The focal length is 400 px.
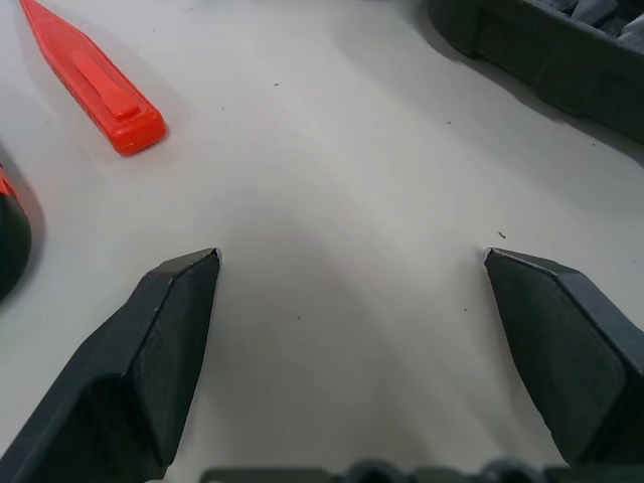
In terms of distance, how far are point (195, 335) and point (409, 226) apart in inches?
2.50

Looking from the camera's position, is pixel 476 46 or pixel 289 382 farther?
pixel 476 46

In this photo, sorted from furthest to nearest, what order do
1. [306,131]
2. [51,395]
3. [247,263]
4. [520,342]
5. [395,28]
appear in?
[395,28], [306,131], [247,263], [520,342], [51,395]

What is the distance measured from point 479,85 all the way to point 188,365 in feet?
0.45

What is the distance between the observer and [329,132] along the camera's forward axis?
0.436 feet

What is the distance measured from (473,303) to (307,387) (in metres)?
0.05

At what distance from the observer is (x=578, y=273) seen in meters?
0.08

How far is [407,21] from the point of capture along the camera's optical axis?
169mm

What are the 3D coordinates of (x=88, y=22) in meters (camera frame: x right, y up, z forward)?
(-0.100, 0.093, 0.167)

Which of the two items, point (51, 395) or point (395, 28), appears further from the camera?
point (395, 28)

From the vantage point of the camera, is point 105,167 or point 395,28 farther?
point 395,28

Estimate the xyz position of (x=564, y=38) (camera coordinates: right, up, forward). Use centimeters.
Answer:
(7.0, 5.9, 11.5)

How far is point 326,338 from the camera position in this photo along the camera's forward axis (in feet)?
0.31

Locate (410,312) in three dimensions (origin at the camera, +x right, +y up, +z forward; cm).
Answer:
(2.1, -1.7, 9.9)

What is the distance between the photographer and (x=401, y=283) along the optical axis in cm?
10.3

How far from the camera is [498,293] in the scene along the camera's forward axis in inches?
3.81

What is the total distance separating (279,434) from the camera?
8.4 centimetres

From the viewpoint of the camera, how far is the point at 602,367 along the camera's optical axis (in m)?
0.06

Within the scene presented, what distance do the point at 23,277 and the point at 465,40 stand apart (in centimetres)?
16.0

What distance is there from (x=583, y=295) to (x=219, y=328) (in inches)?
3.01

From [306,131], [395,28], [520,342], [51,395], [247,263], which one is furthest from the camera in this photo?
[395,28]

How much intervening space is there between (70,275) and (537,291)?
0.11 meters

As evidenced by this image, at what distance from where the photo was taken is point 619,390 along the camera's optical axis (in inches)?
2.32
